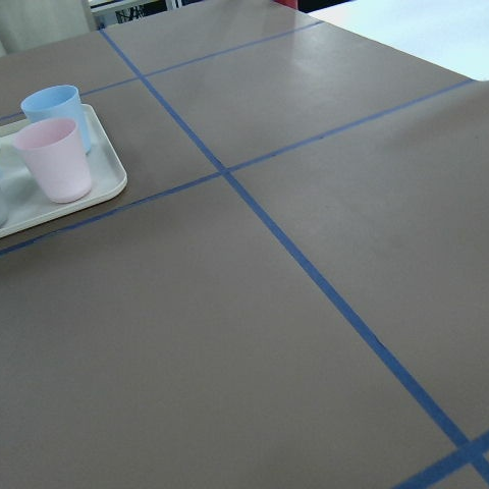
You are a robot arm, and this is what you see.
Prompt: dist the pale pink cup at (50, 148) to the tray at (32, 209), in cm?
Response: I'd say 9.8 cm.

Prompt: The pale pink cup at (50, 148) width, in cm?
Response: Close to 6.5 cm.

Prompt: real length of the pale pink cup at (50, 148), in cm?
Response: Best guess, 10.4 cm.

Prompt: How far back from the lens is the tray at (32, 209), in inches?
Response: It's about 22.8 in away.

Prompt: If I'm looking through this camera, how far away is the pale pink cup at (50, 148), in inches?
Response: Somewhere near 20.5 in.

